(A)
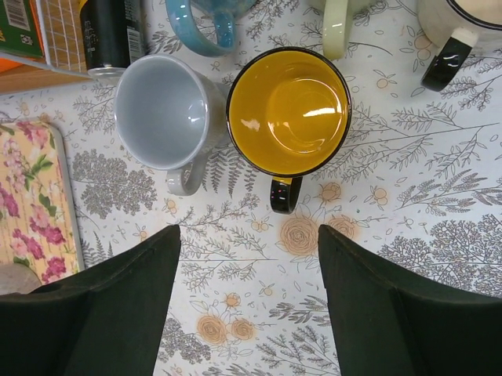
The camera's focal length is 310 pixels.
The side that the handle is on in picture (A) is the right.
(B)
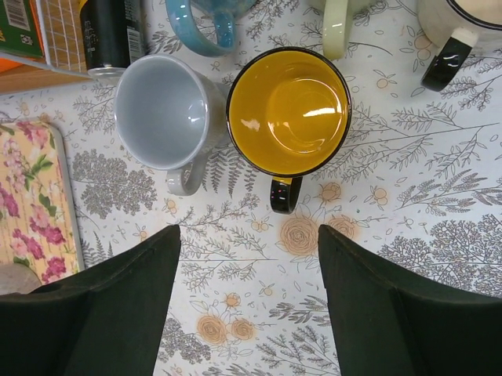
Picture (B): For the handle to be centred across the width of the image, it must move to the left.
